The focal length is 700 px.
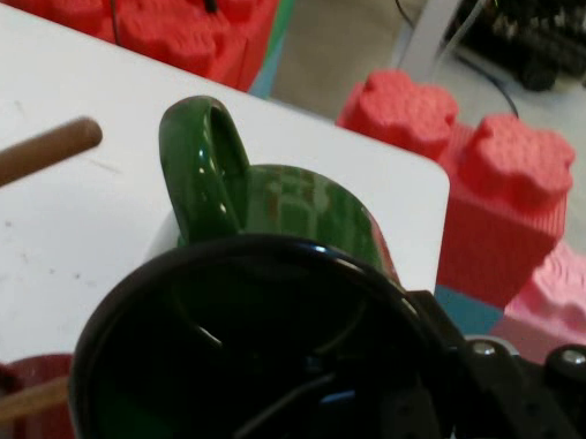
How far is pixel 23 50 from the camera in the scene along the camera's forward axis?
67.2cm

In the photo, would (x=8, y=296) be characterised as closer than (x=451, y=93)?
Yes

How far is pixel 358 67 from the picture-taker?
1717 millimetres

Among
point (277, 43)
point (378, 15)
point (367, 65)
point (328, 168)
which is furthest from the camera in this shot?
point (378, 15)

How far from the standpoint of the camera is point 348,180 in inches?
25.80

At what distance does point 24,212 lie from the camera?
54.4cm

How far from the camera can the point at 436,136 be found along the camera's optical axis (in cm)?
80.6

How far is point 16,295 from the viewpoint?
0.493 meters

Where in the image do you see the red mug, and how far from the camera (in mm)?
(0, 430), 296 mm

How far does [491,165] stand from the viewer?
0.803 m

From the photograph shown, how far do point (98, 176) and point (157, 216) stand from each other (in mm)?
63

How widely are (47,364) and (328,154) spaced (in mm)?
393

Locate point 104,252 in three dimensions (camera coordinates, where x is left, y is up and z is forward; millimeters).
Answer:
(145, -26, 535)

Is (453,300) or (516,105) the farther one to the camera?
(516,105)

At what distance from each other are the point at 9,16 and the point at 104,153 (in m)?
0.213

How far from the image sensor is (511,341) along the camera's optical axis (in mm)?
966

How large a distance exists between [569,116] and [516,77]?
175 millimetres

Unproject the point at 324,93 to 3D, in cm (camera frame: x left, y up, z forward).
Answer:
(-7.3, 29.2, 161.2)

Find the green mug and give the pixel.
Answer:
(260, 279)
